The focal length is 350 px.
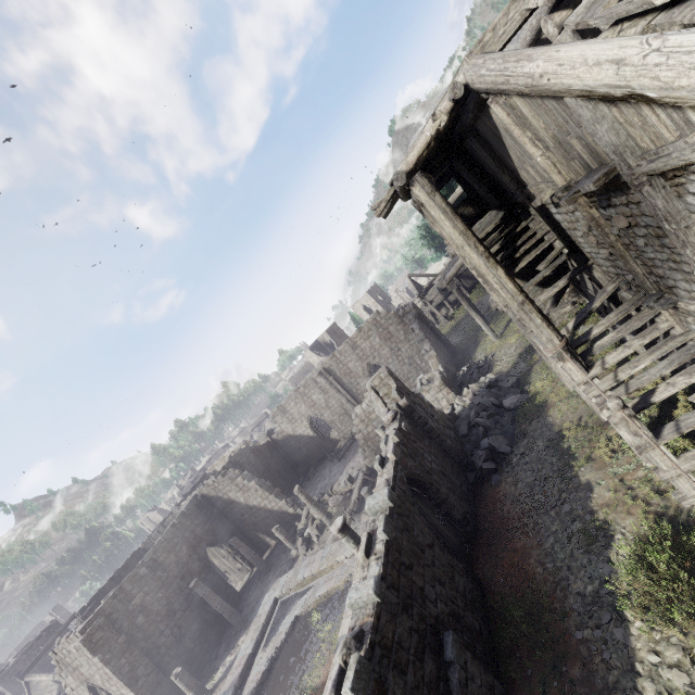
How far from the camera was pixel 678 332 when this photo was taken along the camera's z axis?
24.1 feet

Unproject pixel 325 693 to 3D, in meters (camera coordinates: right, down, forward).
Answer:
(-0.36, 5.65, 5.67)

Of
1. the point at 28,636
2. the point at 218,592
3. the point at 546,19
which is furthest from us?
the point at 28,636

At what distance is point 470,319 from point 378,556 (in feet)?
93.2

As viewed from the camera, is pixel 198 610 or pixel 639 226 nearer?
pixel 639 226

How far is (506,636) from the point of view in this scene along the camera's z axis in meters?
7.71

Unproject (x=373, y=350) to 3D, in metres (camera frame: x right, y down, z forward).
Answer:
(2.20, 0.23, 29.98)

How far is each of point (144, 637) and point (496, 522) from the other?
2063cm

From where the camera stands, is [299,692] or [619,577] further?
[299,692]

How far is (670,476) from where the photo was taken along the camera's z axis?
6488mm

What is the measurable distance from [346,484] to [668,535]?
1851cm

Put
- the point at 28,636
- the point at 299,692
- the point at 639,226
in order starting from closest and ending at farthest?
the point at 639,226, the point at 299,692, the point at 28,636

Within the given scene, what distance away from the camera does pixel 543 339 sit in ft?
26.4

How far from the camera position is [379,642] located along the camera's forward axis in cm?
622

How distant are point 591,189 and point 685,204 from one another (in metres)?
1.15

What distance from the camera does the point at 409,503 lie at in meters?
9.77

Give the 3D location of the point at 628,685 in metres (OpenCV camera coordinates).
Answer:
(4.87, 5.87, 6.03)

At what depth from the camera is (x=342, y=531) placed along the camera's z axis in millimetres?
11414

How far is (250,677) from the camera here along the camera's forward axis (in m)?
16.4

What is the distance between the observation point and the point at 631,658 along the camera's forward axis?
20.5 feet

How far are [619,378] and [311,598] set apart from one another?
57.2ft

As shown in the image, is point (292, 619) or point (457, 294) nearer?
point (292, 619)

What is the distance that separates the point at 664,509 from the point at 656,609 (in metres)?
2.06
